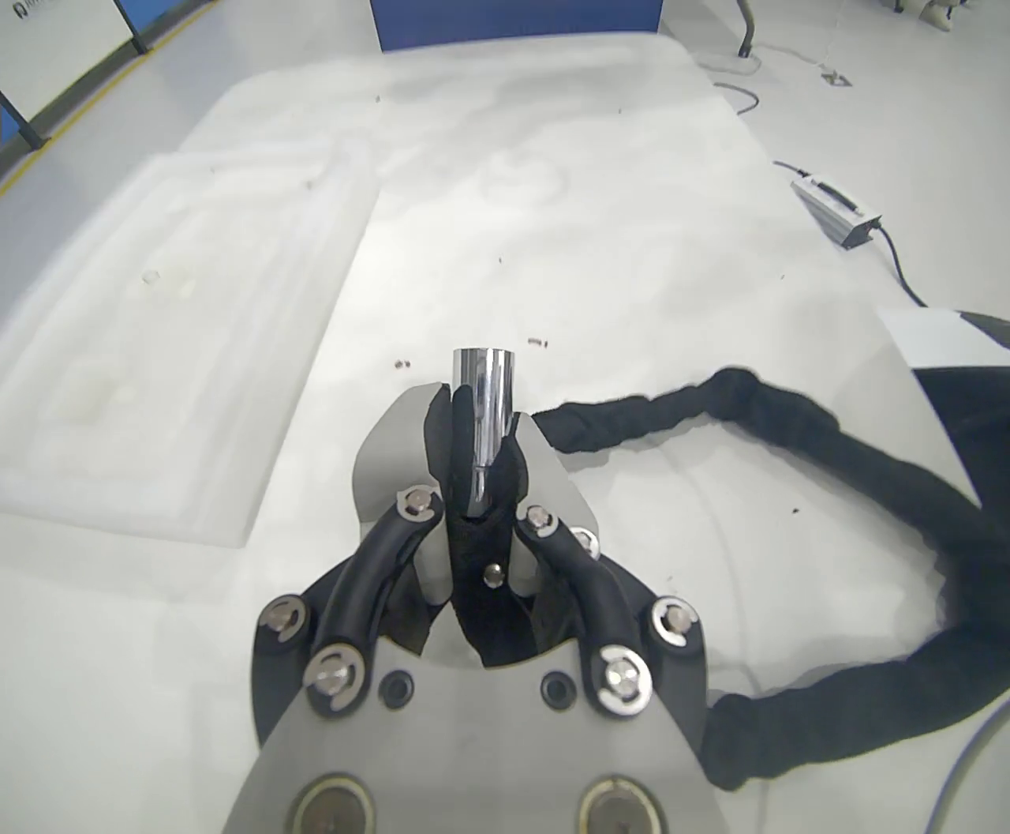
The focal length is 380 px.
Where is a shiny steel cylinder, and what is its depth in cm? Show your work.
Location: (482, 372)
Edge pixels: (479, 517), (483, 348)
Size in the image = √((483 - 479)² + (517 - 348)²) = 169 px
Actual size ≈ 5.0 cm
Depth = focal length · actual size / size in the image = 380 · 5.0 / 169 = 11.2 cm
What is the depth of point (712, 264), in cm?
24.4
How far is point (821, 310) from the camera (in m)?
0.22
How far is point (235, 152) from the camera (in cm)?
29.9
